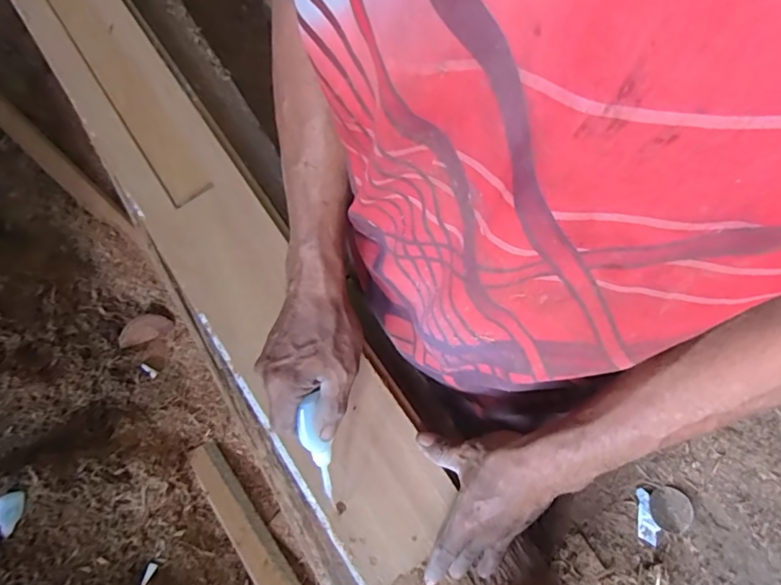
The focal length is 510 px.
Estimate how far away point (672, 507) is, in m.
1.125
